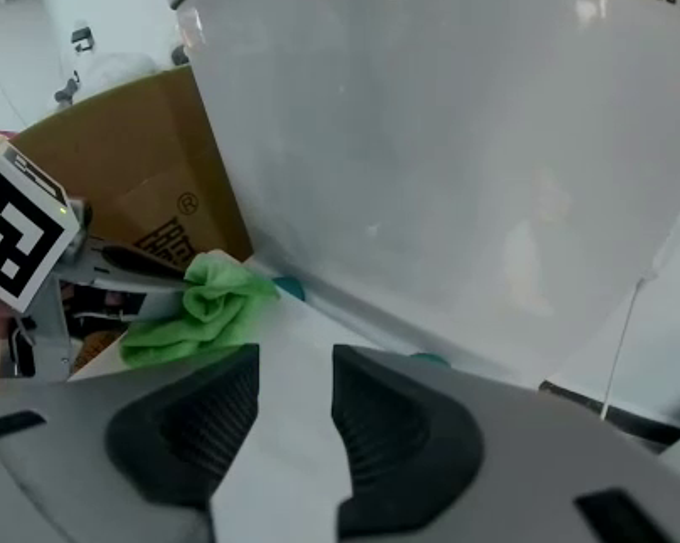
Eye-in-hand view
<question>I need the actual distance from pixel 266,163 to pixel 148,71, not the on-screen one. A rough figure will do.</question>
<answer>The distance is about 39cm.</answer>
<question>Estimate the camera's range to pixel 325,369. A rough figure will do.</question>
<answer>Roughly 20cm from the viewpoint.</answer>
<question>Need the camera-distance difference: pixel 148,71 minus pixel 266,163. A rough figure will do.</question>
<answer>by 9cm</answer>
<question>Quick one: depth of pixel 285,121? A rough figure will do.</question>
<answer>Around 15cm.</answer>
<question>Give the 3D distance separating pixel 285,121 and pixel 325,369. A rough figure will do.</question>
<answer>Best guess: 19cm.</answer>
